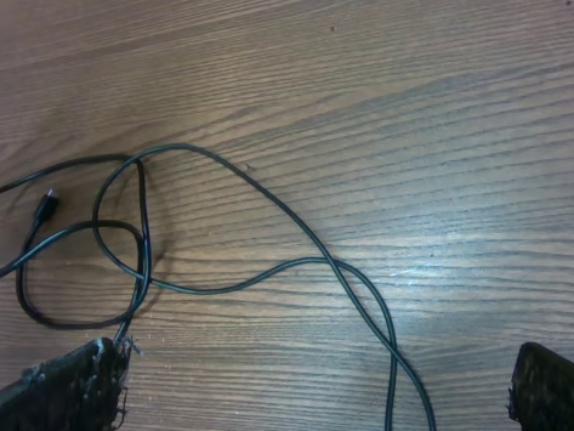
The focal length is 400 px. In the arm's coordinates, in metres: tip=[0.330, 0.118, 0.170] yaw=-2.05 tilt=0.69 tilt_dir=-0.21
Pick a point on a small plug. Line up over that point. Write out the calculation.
Small plug: at (49, 205)
Where the gripper would land: (382, 328)
Error right in the image ≈ -0.295 m
Error up in the image ≈ 0.101 m
Image right, in the arm's axes = (cos(yaw), sin(yaw)) = (cos(-2.05), sin(-2.05)) = (-0.461, -0.887)
Image up, in the arm's axes = (-sin(yaw), cos(yaw)) = (0.887, -0.461)
Move = error right * image right + error up * image up = -0.295 * (-0.461, -0.887) + 0.101 * (0.887, -0.461) = (0.226, 0.215) m
New position = tip + move = (0.330, 0.118) + (0.226, 0.215) = (0.556, 0.333) m
Length of the move = sqrt(0.226^2 + 0.215^2) = 0.312 m
Lined up before the move (within 0.02 m)? 0.312 >= 0.02, so no
